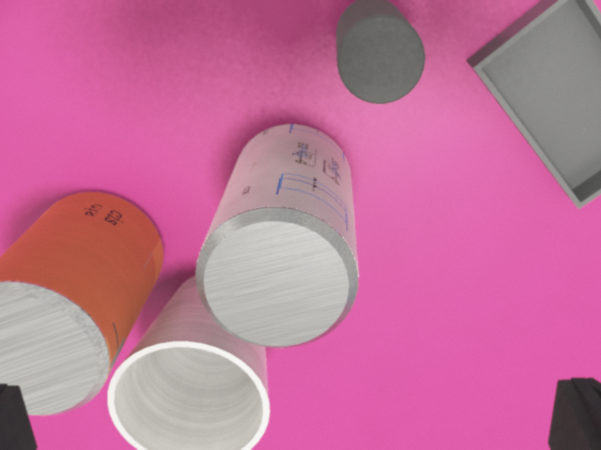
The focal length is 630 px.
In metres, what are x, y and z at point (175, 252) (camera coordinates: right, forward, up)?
(-0.076, 0.387, -0.017)

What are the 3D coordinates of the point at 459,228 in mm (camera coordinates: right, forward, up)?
(95, 371, -2)

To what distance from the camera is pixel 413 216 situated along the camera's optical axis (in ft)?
1.210

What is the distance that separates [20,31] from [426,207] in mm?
240

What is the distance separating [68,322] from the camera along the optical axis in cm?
27.8

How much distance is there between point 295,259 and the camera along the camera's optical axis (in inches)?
9.69

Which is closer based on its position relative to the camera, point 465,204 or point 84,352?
point 84,352

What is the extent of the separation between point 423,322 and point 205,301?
18.8 cm

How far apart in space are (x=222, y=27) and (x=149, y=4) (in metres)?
0.038

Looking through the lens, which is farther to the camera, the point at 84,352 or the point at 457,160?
the point at 457,160

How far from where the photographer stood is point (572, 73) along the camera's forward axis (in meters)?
0.326

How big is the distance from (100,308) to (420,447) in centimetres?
26.5

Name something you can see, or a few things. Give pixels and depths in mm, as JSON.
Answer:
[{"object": "cup", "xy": [191, 383], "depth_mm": 382}, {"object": "cylinder", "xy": [377, 52], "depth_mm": 258}, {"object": "tray", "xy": [574, 97], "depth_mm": 331}, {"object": "can", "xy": [283, 241], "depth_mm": 243}]

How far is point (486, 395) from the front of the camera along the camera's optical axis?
42.4 cm

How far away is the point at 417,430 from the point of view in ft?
1.442

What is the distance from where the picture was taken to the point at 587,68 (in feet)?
1.064

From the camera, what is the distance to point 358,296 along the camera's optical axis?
15.53 inches
